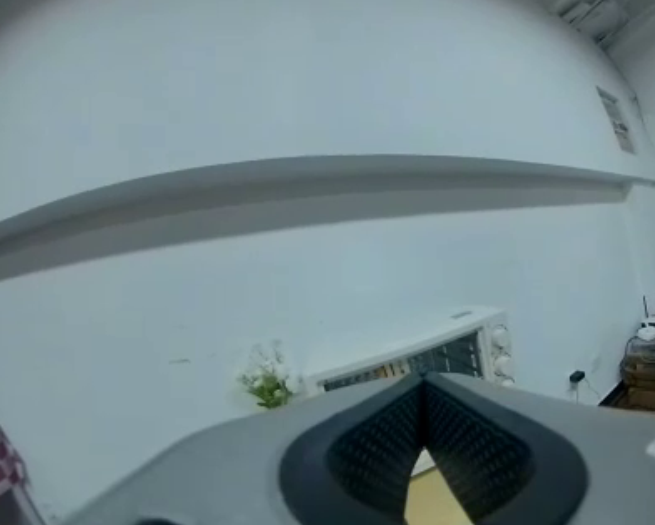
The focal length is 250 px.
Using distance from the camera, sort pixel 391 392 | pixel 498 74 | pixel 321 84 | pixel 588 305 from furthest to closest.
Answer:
pixel 588 305 > pixel 498 74 > pixel 321 84 > pixel 391 392

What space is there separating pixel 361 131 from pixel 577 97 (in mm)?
1464

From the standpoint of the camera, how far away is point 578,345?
83.8 cm

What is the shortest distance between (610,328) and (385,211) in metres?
1.560

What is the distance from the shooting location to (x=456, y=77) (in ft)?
2.474

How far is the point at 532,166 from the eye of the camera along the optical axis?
78.2 centimetres

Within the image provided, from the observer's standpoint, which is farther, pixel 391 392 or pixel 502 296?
pixel 502 296

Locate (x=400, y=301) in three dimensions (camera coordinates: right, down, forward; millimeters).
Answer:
(239, 136, 825)

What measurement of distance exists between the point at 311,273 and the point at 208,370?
1.454ft

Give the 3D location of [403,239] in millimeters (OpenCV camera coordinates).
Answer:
(259, -79, 847)

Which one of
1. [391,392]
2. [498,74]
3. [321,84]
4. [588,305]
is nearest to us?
[391,392]

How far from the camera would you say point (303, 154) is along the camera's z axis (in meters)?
0.684

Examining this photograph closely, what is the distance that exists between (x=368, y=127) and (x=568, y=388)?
4.986 feet

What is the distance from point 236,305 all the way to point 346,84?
2.499 feet

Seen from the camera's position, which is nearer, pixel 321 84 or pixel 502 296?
pixel 321 84

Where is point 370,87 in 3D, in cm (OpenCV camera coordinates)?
(10.4, -56.7, 71.9)

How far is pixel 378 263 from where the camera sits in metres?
0.834

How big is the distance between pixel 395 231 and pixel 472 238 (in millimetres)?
324

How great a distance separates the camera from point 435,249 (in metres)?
0.850

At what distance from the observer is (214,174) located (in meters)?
0.726

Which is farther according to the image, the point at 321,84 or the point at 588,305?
the point at 588,305

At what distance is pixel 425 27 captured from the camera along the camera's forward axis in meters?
0.772

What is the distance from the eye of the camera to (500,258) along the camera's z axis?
0.860 metres
